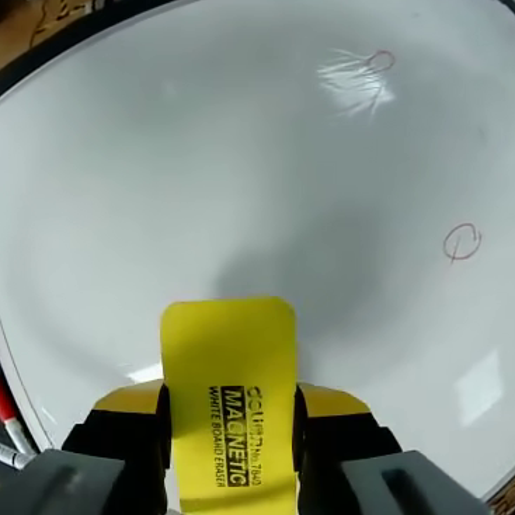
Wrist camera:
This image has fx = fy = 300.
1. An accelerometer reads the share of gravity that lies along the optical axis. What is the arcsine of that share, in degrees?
83
